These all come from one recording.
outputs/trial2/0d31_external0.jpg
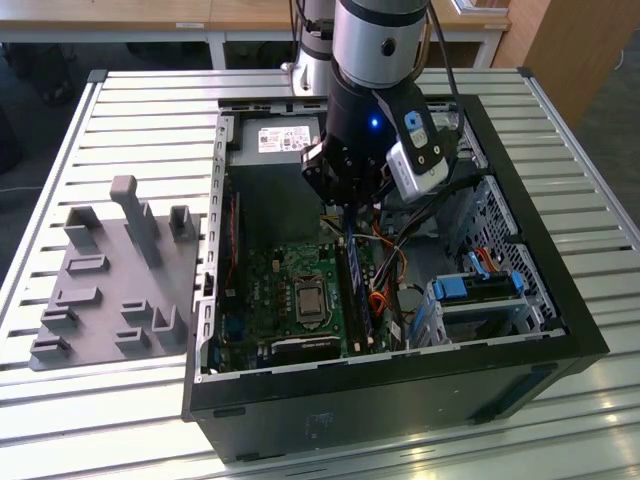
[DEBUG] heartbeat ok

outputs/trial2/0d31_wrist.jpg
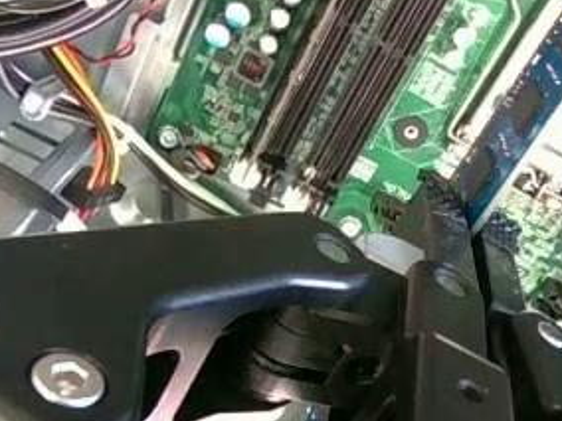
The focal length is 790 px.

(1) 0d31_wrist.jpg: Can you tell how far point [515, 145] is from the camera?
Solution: I'd say 16.2 centimetres.
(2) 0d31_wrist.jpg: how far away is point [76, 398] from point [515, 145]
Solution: ~11.6 centimetres
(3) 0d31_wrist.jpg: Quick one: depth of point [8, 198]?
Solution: About 22.4 centimetres.
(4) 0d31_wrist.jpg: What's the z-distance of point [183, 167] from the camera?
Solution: That's 29.1 centimetres.
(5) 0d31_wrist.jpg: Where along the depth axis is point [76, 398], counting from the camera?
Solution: It's 7.2 centimetres away.
